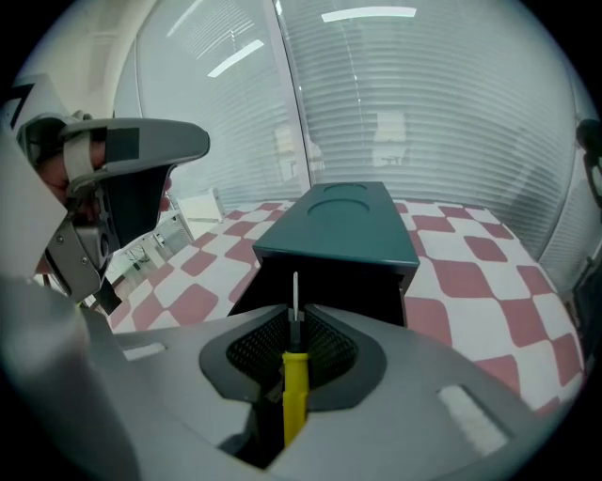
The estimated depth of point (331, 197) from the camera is 8.3 in.
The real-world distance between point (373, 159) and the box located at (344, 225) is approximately 11.7 in.
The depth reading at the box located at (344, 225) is 5.5 in.
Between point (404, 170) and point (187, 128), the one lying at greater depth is point (404, 170).
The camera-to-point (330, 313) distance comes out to 3.3 in.
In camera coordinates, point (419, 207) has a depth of 10.9 in.
